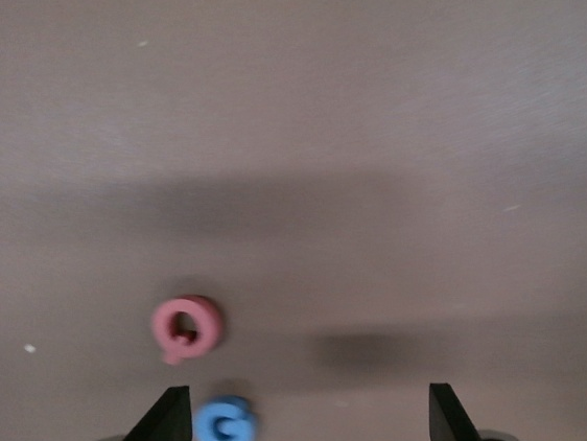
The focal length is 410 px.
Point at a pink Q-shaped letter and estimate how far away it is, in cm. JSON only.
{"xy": [180, 346], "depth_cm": 20.8}
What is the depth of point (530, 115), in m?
0.179
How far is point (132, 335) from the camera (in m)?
0.218
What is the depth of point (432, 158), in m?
0.186
